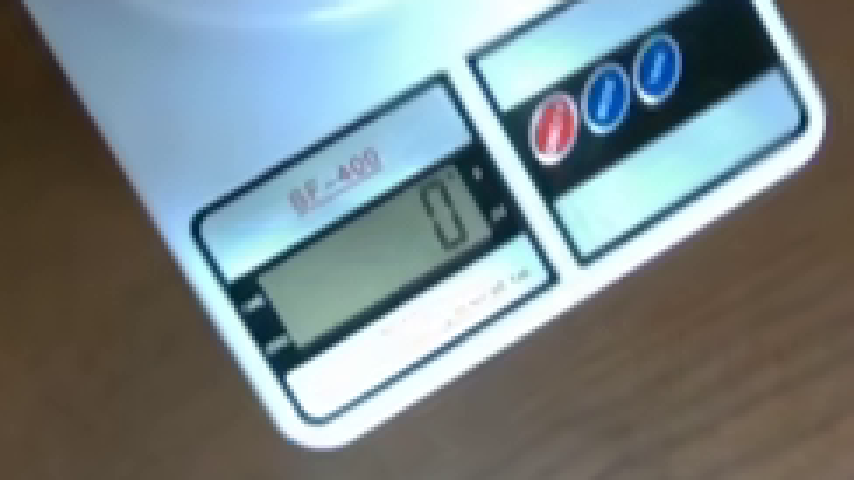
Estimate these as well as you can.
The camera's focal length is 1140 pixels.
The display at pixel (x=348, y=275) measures 0.8in across.
